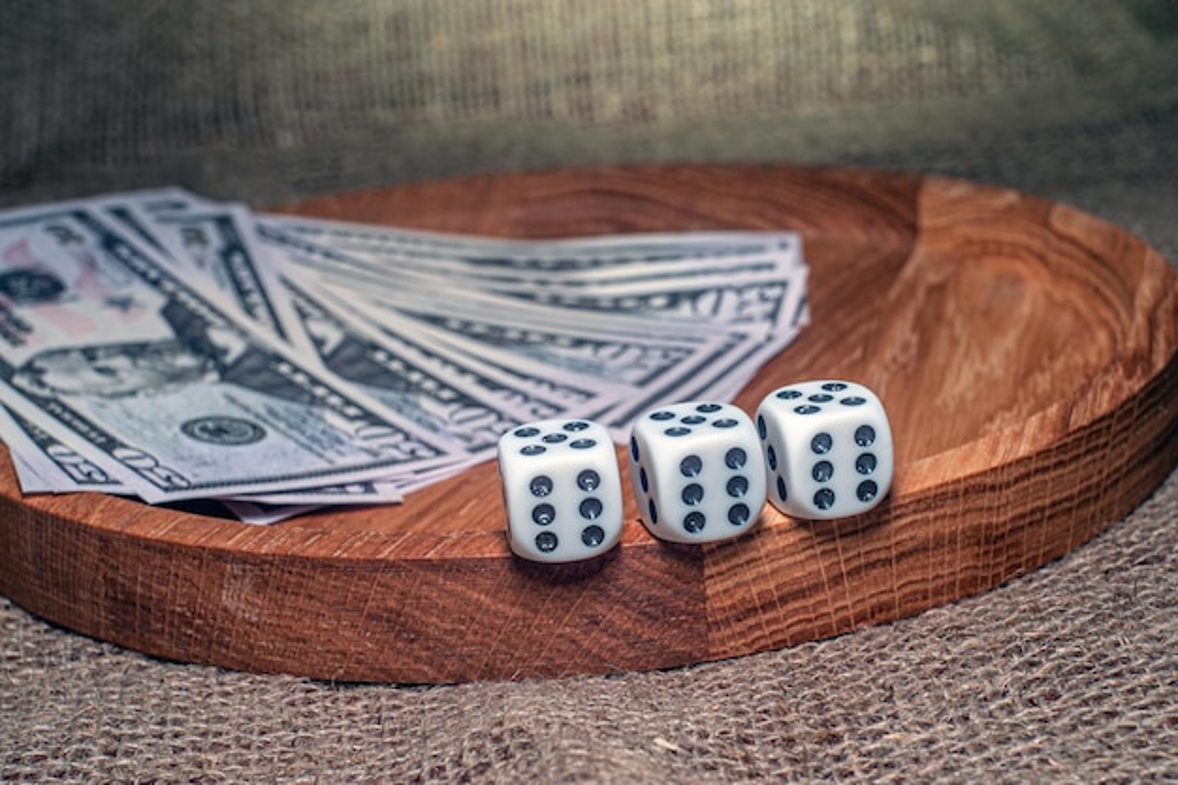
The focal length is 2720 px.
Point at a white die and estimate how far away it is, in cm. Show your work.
Position in the image: (697, 471)
Endpoints: (670, 405), (723, 539)
Apparent span = √((723 - 670)² + (539 - 405)²) = 144 px
True span ≈ 2.3 cm
Depth = focal length × true span / apparent span = 2720 × 2.3 / 144 = 43.4 cm
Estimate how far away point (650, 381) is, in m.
0.563
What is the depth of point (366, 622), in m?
0.452
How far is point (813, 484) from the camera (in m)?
0.442
